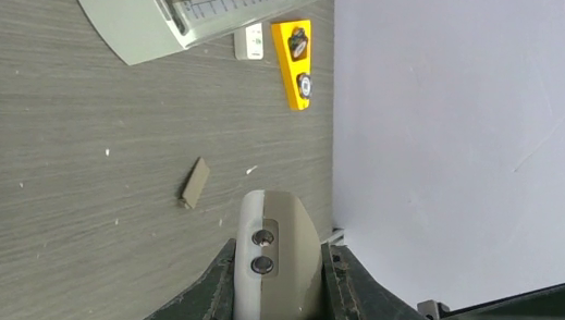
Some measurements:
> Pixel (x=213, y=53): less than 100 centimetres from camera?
Yes
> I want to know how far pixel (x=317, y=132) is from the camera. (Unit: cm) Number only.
79.9
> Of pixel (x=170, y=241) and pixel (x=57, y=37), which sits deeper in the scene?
pixel (x=170, y=241)
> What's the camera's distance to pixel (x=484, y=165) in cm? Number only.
78.0
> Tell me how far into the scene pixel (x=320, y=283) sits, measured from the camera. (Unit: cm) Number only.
11.2
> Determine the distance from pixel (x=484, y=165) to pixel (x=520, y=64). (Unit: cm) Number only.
17.1
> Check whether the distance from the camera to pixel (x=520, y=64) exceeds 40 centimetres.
Yes
